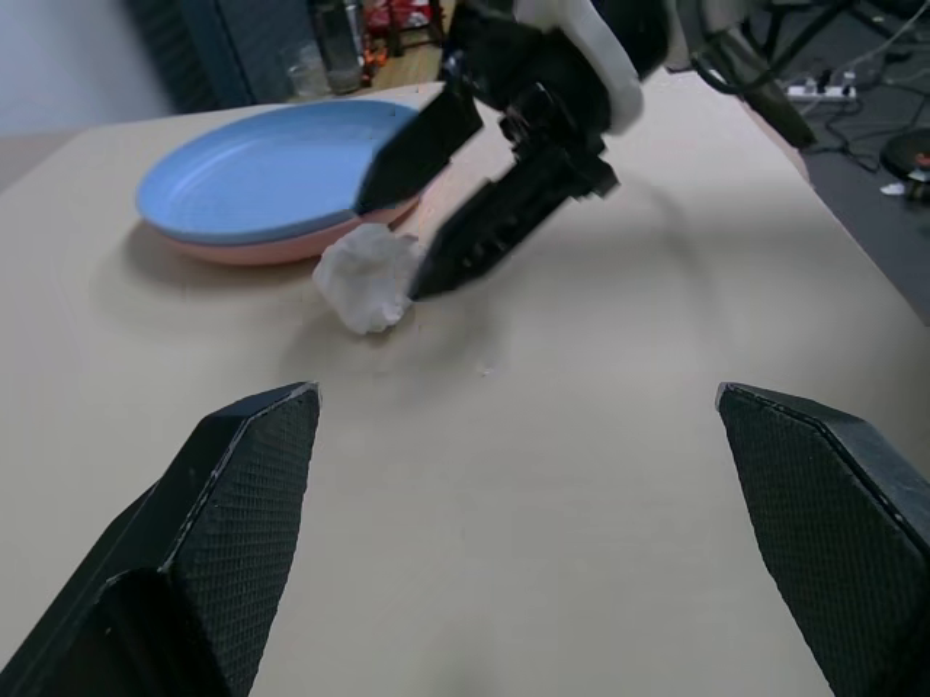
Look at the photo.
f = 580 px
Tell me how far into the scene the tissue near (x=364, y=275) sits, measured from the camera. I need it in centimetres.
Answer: Somewhere near 27.2cm.
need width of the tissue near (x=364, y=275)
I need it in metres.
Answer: That'd be about 0.051m.
